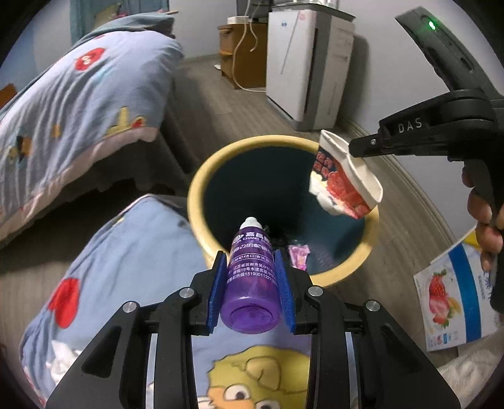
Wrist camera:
**I need the width of the purple bottle.
1) 1.1 inches
2) 0.4 inches
3) 1.8 inches
4) 0.6 inches**
1

**Of the two, the white appliance and the blue cartoon cushion, which is closest to the camera?
1) the white appliance
2) the blue cartoon cushion**
2

**From where this photo was taken, how far away is the round bin?
1) 10.3 inches
2) 4.8 inches**
1

**What's the camera depth reading for the purple bottle?
1) 7.4 inches
2) 3.5 inches
3) 15.8 inches
4) 1.7 inches**
2

